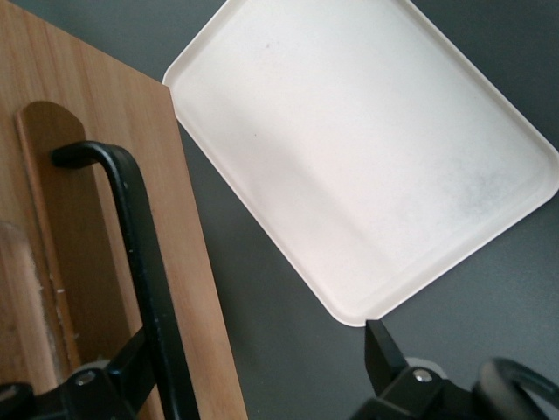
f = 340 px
Depth to the surface at x=266, y=266, please. I need it in meters.
0.404
Is the surface at x=422, y=80 nearer the camera than the surface at x=417, y=388, or is it the reverse?
surface at x=417, y=388
Depth to the surface at x=151, y=157, please. I need it in meters.
0.208
What's the 3D distance the surface at x=266, y=266 to the surface at x=532, y=221 in meters?
0.279
distance the surface at x=417, y=388 and the surface at x=422, y=80
I need it in meters.
0.328
Compute the norm of the vector from the surface at x=161, y=324 to the surface at x=151, y=157. I need it in meters.
0.123
depth of the surface at x=321, y=112
I need it in meters.
0.373
